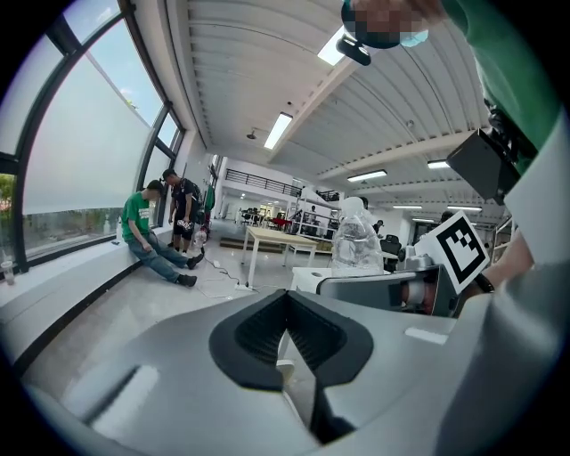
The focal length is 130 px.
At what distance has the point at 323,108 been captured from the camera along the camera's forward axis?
1.645 m

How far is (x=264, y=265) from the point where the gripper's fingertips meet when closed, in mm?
2654

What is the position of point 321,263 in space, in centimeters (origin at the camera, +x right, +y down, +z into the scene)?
(97.0, 98.2, 342.7)

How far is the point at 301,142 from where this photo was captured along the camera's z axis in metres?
2.745

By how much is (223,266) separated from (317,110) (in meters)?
3.013

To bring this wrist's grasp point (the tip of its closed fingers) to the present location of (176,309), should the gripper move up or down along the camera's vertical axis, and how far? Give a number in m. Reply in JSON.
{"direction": "down", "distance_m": 0.718}

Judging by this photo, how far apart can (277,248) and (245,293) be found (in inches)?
99.26

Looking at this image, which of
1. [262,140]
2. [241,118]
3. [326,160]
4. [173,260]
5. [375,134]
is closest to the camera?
[173,260]

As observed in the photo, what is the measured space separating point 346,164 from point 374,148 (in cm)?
104.0

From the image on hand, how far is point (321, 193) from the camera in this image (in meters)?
5.100

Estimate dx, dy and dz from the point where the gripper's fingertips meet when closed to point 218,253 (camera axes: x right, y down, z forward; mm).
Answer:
(-1412, 529, 2571)

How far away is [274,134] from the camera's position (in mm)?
2115

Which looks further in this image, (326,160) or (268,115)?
(326,160)

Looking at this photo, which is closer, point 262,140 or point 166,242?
point 166,242

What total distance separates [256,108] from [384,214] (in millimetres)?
5301

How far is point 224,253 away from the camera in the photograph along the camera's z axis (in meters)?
2.794

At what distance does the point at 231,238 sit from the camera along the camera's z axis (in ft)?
11.860

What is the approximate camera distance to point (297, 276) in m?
0.630

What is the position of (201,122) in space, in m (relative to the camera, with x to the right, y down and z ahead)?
(-1.732, -2.180, 2.142)

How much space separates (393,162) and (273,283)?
3.620m

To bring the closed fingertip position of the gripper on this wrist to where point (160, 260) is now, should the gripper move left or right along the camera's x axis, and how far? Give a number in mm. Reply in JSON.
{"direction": "left", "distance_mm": 1501}

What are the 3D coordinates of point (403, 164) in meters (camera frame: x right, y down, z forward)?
(2.766, -1.436, 2.346)

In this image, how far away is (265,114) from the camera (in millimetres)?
2014

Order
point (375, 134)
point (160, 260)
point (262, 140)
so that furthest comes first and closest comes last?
1. point (262, 140)
2. point (375, 134)
3. point (160, 260)

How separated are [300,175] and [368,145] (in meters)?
2.348

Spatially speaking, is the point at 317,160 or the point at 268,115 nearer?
the point at 268,115

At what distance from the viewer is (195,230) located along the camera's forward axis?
101.62 inches
